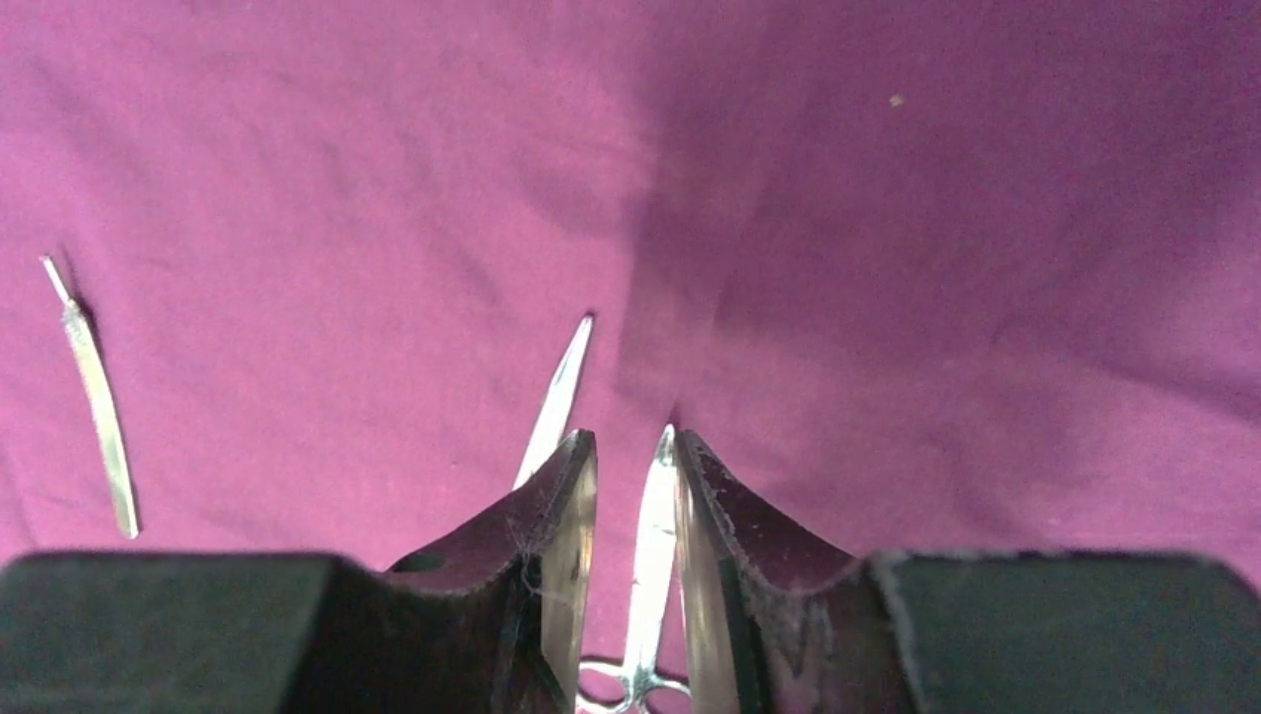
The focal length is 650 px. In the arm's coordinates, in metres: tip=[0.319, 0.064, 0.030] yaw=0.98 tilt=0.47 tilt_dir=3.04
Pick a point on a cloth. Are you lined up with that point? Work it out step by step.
Cloth: at (891, 211)
Spot straight below the gripper: (656, 391)
Gap right in the image ≈ 0.052 m
Gap up in the image ≈ 0.050 m
Image right, in the arm's axes = (cos(yaw), sin(yaw)) = (cos(0.98), sin(0.98)) = (0.557, 0.830)
Image up, in the arm's axes = (-sin(yaw), cos(yaw)) = (-0.830, 0.557)
Move = gap right · image right + gap up · image up = 0.052 · (0.557, 0.830) + 0.050 · (-0.830, 0.557) = (-0.013, 0.071) m
New position = tip + move = (0.319, 0.064) + (-0.013, 0.071) = (0.306, 0.135) m
Distance to move = √((-0.013)² + 0.071²) = 0.072 m
Lined up (within 0.02 m)? 0.072 ≥ 0.02, so no
